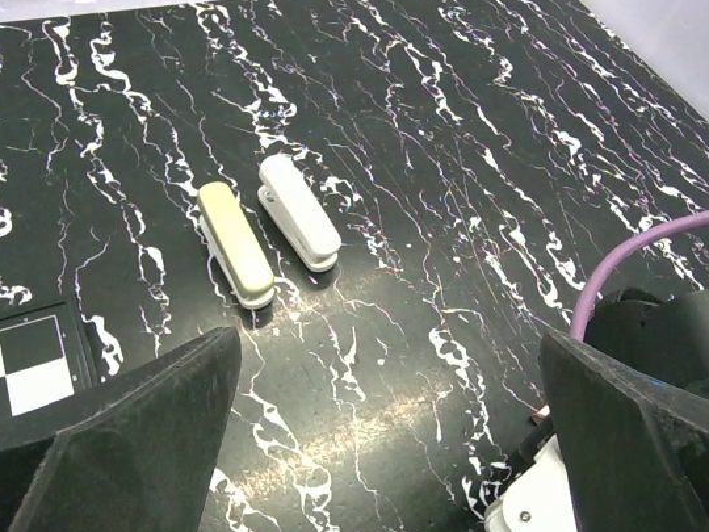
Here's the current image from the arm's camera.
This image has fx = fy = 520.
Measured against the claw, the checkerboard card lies left.
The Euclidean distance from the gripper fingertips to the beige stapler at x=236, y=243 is 29.1 cm.
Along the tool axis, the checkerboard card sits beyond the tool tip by 9.9 cm.
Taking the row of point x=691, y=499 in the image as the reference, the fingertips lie above it.
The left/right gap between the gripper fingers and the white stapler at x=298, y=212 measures 8.2 cm left.
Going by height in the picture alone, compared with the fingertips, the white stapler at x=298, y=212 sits higher.
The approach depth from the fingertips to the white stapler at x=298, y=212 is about 24.4 cm.
